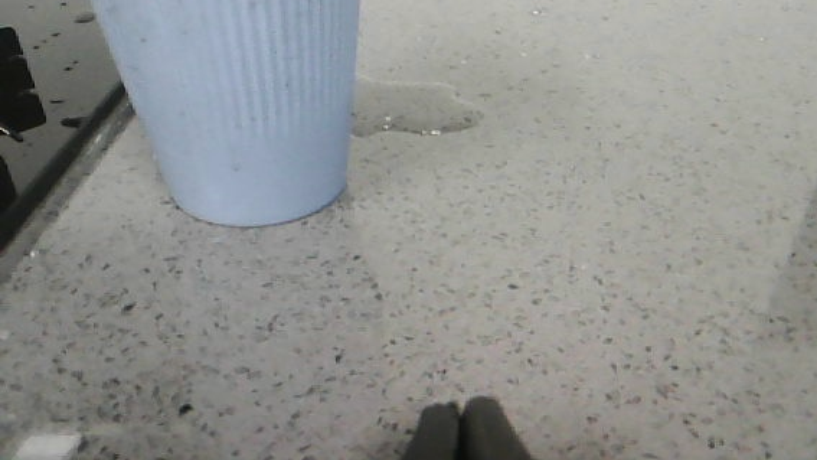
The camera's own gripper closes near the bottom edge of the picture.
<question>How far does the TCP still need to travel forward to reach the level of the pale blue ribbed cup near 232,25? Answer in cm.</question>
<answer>Approximately 8.0 centimetres.</answer>
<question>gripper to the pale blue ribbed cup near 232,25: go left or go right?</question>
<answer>Left, no doubt.</answer>
